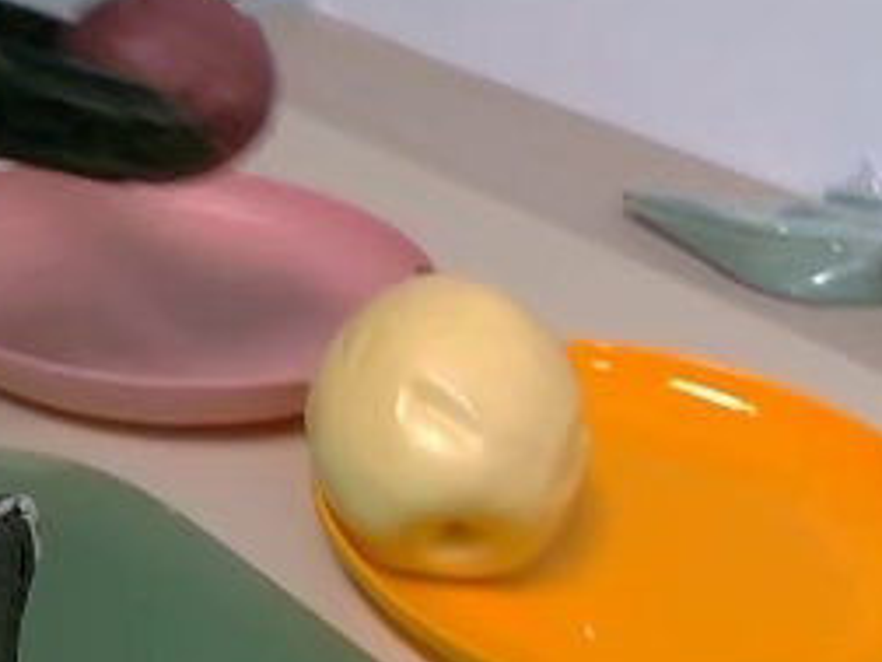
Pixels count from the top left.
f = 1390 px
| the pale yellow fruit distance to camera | 33.8 cm |
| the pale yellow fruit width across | 7.3 cm |
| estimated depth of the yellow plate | 38.6 cm |
